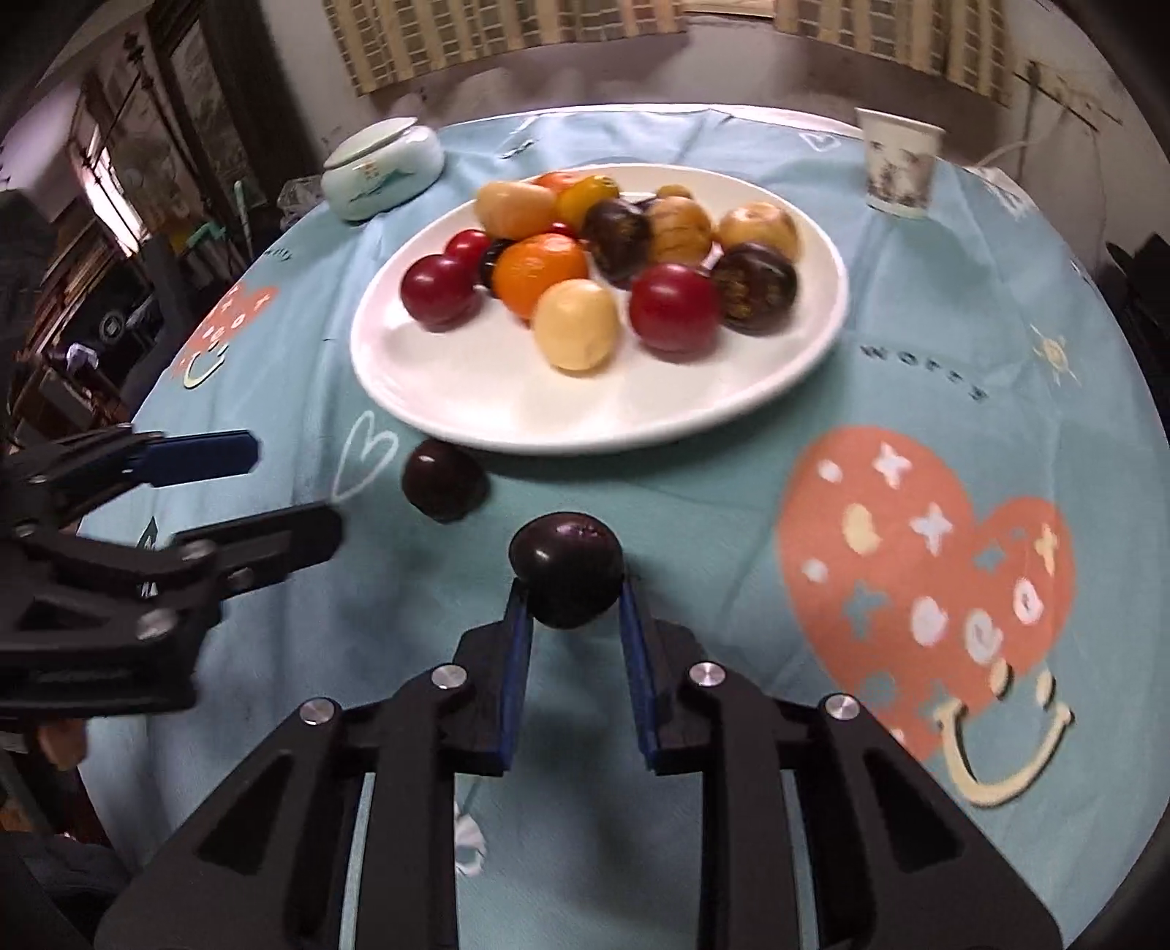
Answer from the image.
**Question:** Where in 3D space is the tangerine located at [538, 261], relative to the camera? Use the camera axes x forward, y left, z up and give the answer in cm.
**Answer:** [18.8, 1.9, 9.8]

